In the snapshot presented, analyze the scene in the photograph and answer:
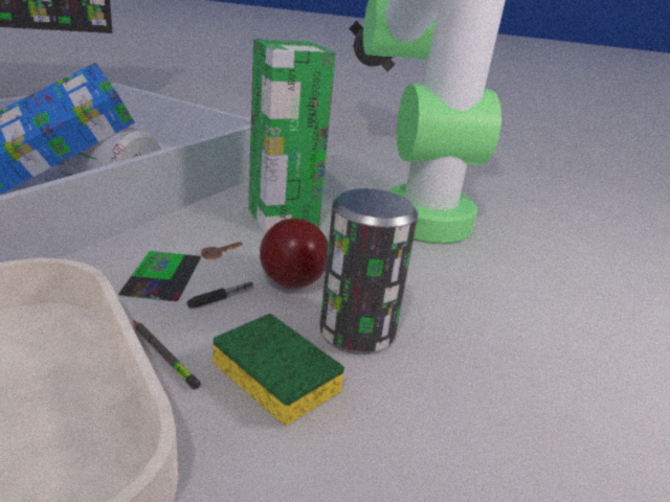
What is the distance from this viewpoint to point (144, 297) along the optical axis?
492 millimetres

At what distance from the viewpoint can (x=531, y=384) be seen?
44.0 cm

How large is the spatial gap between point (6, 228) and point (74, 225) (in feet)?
0.224

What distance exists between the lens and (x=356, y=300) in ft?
1.394

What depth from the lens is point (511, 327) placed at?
509 millimetres

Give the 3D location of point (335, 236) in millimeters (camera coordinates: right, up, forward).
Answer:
(0, 11, 417)

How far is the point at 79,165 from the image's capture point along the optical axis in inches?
26.06

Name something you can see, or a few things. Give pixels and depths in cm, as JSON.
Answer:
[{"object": "box", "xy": [289, 130], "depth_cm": 58.2}, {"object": "sponge", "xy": [277, 367], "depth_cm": 38.9}, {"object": "ball", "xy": [293, 253], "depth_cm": 49.1}, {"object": "can", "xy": [366, 269], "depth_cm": 41.1}]

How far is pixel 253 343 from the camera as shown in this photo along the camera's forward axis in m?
0.411

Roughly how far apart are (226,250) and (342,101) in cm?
77.8

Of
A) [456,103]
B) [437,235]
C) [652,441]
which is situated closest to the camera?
[652,441]

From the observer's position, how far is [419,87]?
60.4 centimetres

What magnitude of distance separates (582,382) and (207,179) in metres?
0.479

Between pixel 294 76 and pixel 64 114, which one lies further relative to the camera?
pixel 64 114

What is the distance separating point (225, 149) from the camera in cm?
70.7

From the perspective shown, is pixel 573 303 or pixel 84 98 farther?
pixel 84 98

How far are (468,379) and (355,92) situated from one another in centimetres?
106.4

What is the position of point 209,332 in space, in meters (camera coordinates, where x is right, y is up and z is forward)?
(-0.104, -0.067, 0.458)
